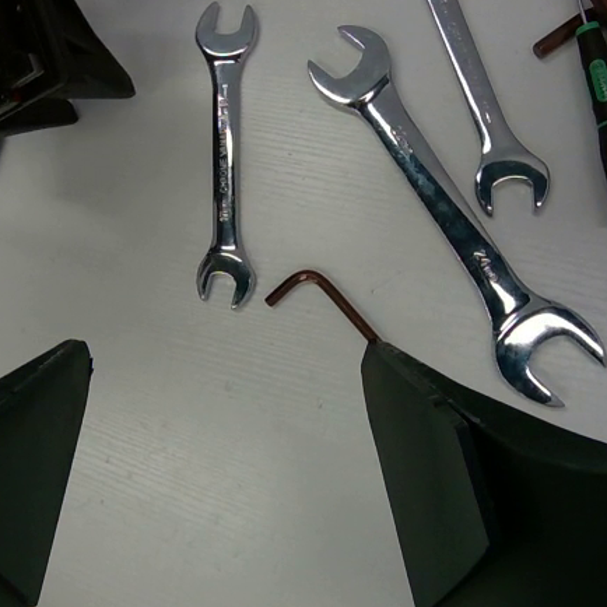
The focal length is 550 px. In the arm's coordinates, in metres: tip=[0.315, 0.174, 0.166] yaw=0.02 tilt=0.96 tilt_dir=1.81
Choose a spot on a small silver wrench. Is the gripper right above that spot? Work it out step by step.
Small silver wrench: pixel (224, 153)
Going straight down, the gripper lands at: (319, 334)
Gap right in the picture ~ -0.052 m
Gap up in the picture ~ 0.105 m
Picture right, in the arm's axes = (cos(yaw), sin(yaw)) = (cos(0.02), sin(0.02)) = (1.000, 0.020)
Picture up, in the arm's axes = (-sin(yaw), cos(yaw)) = (-0.020, 1.000)
Move = gap right * picture right + gap up * picture up = -0.052 * (1.000, 0.020) + 0.105 * (-0.020, 1.000) = (-0.054, 0.104) m
Target = tip + move = (0.315, 0.174) + (-0.054, 0.104) = (0.261, 0.278) m
Distance to move = sqrt((-0.054)**2 + 0.104**2) = 0.117 m
Lined up (within 0.02 m)? 0.117 >= 0.02, so no
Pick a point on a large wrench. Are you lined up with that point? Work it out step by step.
Large wrench: pixel (452, 216)
Going straight down, the gripper lands at: (319, 334)
Gap right in the picture ~ 0.070 m
Gap up in the picture ~ 0.061 m
Picture right, in the arm's axes = (cos(yaw), sin(yaw)) = (cos(0.02), sin(0.02)) = (1.000, 0.020)
Picture up, in the arm's axes = (-sin(yaw), cos(yaw)) = (-0.020, 1.000)
Move = gap right * picture right + gap up * picture up = 0.070 * (1.000, 0.020) + 0.061 * (-0.020, 1.000) = (0.069, 0.062) m
Target = tip + move = (0.315, 0.174) + (0.069, 0.062) = (0.384, 0.236) m
Distance to move = sqrt(0.069**2 + 0.062**2) = 0.093 m
Lined up (within 0.02 m)? 0.093 >= 0.02, so no
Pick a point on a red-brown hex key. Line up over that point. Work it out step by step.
Red-brown hex key: pixel (337, 298)
Going straight down, the gripper lands at: (319, 334)
Gap right in the picture ~ 0.011 m
Gap up in the picture ~ 0.020 m
Picture right, in the arm's axes = (cos(yaw), sin(yaw)) = (cos(0.02), sin(0.02)) = (1.000, 0.020)
Picture up, in the arm's axes = (-sin(yaw), cos(yaw)) = (-0.020, 1.000)
Move = gap right * picture right + gap up * picture up = 0.011 * (1.000, 0.020) + 0.020 * (-0.020, 1.000) = (0.011, 0.020) m
Target = tip + move = (0.315, 0.174) + (0.011, 0.020) = (0.326, 0.194) m
Distance to move = sqrt(0.011**2 + 0.020**2) = 0.023 m
Lined up before the move (within 0.02 m)? 0.023 >= 0.02, so no
